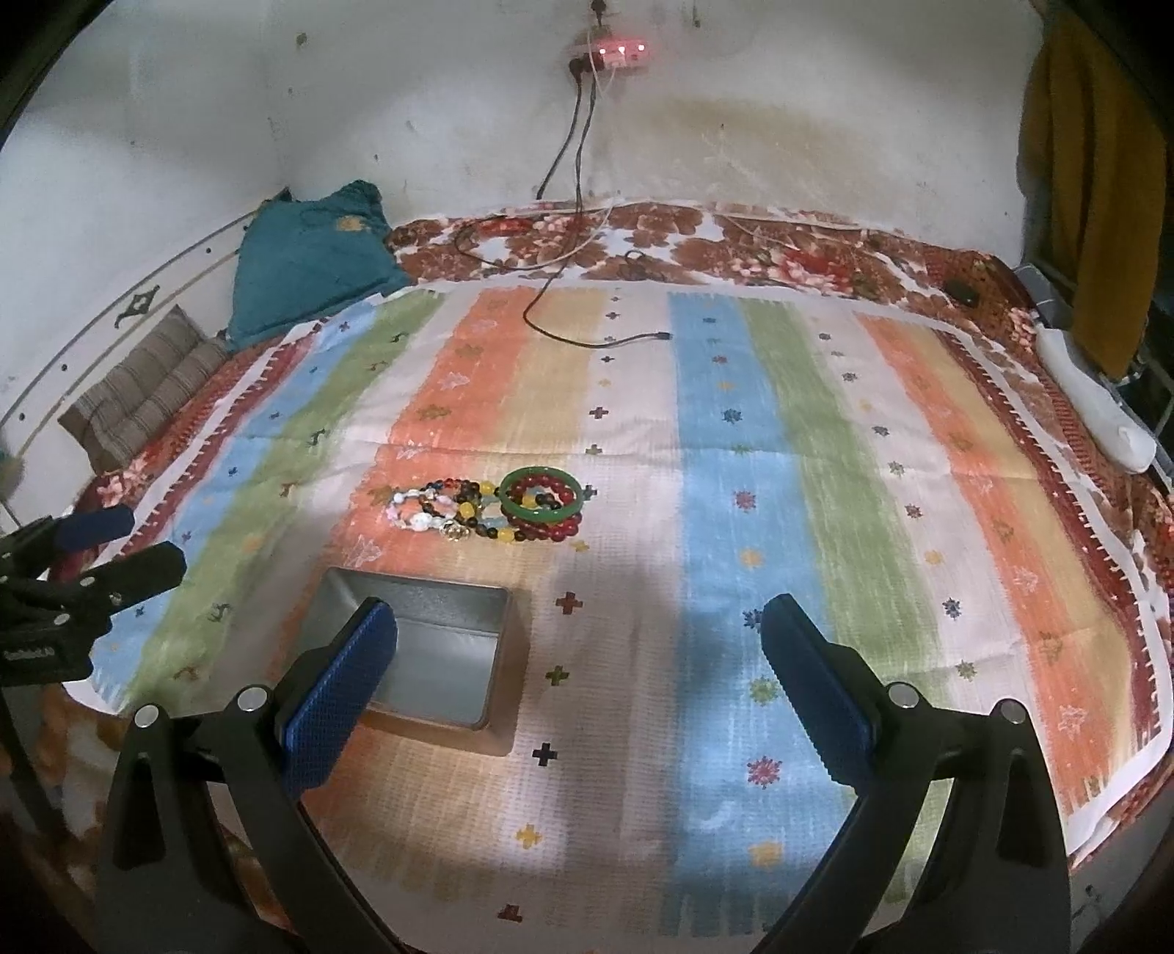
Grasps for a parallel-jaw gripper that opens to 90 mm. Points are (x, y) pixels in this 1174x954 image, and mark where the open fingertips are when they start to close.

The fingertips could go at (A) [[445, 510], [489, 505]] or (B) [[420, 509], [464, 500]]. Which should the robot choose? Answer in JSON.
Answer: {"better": "A", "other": "finger_hits_object"}

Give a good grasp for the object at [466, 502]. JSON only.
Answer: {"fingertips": [[448, 513], [486, 503]]}

